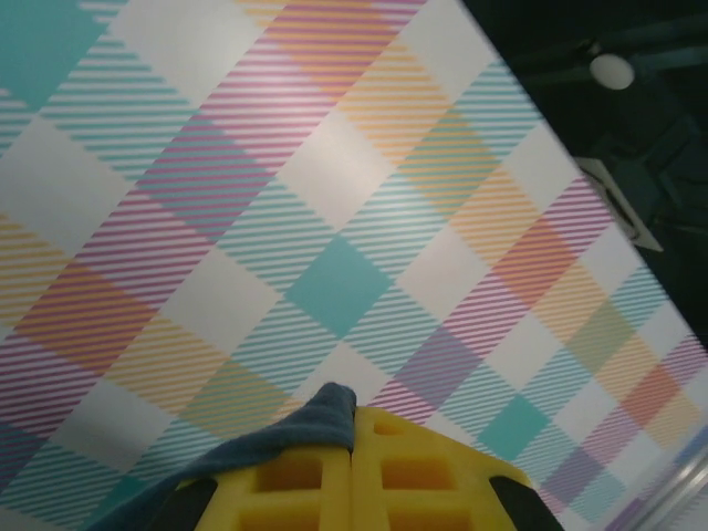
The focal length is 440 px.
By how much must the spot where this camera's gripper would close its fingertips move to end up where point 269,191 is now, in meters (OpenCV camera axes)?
(-0.076, -0.107, 0.323)

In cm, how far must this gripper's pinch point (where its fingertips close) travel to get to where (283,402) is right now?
42.4

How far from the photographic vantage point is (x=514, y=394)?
58.9cm

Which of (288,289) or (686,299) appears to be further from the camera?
(686,299)

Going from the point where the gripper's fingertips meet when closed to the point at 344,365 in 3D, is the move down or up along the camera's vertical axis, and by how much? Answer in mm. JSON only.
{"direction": "down", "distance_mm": 78}

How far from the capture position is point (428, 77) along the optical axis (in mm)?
424

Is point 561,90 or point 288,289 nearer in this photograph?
point 288,289

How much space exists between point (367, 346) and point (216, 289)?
18.3 centimetres

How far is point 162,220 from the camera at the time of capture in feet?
1.300

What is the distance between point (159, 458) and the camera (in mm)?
471

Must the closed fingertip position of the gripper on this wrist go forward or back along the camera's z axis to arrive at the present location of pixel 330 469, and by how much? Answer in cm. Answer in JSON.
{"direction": "back", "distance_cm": 2.7}

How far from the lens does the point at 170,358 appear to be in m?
0.440

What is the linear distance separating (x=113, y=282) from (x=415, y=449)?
40.2 cm

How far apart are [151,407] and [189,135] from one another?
0.280 m

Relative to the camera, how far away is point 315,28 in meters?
0.382

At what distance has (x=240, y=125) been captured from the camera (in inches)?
15.33

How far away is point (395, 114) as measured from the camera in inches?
16.78

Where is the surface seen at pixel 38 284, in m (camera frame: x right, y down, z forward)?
(-0.276, 0.016, 0.384)

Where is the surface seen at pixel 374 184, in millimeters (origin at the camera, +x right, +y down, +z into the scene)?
(27, -84, 442)

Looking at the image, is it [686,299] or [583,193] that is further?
[686,299]

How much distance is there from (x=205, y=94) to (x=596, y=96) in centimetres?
257.1

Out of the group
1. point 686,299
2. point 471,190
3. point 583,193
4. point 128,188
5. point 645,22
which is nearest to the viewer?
point 128,188

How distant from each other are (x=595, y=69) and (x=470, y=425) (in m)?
2.317

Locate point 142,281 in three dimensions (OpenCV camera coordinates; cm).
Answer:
(-19.4, 1.4, 40.8)

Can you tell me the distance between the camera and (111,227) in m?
0.386

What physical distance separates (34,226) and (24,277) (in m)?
0.048

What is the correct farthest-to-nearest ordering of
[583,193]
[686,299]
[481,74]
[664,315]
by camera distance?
[686,299] → [664,315] → [583,193] → [481,74]
